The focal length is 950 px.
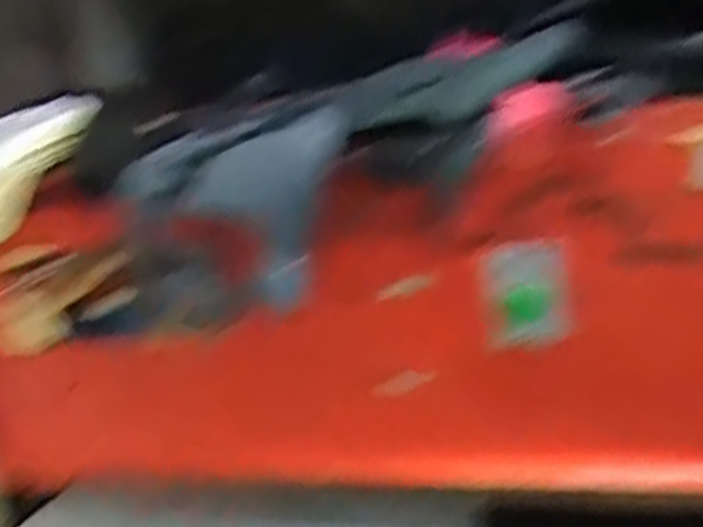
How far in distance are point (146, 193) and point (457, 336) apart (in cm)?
30.7

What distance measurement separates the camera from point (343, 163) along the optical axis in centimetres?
78.8

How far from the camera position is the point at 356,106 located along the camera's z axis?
74.3 centimetres

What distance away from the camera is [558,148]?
75.0cm

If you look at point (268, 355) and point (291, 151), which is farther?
point (268, 355)

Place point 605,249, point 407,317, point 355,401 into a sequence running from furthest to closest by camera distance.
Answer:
point 355,401 → point 407,317 → point 605,249

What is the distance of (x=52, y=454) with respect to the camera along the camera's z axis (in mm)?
1063

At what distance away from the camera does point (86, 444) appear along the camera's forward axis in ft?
3.44

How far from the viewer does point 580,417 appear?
0.91 m

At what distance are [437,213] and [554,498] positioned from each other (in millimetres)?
284

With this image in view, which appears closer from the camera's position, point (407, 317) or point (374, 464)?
point (407, 317)

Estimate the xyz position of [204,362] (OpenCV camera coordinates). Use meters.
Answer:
(-0.155, 0.104, 0.999)

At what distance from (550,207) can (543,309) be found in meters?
0.10

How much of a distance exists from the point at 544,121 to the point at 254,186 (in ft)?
0.93

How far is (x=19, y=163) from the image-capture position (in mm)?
899

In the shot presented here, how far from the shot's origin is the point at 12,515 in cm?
109.0

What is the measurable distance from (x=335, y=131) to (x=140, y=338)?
0.36 m

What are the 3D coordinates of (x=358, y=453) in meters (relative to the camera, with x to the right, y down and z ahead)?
(0.007, 0.202, 1.010)

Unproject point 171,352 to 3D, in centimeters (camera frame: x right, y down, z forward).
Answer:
(-19.0, 9.4, 99.9)

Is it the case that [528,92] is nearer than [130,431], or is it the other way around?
[528,92]

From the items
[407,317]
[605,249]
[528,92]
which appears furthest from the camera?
[407,317]

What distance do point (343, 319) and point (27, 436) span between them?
41.5 cm

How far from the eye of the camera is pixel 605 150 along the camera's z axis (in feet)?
2.37
